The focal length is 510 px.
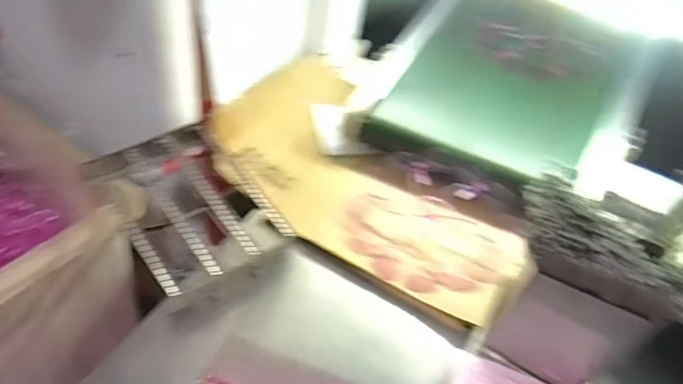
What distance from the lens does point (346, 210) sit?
0.969m

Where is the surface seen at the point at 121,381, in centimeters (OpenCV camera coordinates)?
(-32.9, 28.5, 70.5)

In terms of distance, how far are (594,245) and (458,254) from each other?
341 millimetres

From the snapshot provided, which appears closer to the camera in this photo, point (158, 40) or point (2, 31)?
point (158, 40)

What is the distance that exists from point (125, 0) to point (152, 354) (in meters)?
0.626

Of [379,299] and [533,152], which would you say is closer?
[379,299]

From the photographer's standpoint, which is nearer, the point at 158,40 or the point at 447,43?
the point at 158,40

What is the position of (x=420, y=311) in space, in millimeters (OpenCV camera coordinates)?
(128, 204, 884)

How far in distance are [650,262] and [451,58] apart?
0.870 metres

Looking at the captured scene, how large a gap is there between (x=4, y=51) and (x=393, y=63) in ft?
3.068

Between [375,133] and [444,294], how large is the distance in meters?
0.361

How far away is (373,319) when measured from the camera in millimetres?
856

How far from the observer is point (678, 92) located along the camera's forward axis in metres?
1.082

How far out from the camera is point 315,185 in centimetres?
102.2

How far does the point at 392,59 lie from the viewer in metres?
1.185

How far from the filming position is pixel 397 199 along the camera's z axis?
3.211ft

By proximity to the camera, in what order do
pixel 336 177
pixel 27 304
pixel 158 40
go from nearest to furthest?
pixel 27 304
pixel 158 40
pixel 336 177

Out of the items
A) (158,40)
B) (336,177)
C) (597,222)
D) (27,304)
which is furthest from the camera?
(336,177)

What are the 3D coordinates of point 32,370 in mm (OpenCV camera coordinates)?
(-600, 348, 886)

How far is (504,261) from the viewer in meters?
0.935

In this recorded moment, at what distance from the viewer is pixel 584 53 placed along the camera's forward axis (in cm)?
120.4

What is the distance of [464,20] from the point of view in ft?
4.366

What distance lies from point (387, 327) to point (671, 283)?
38.3cm
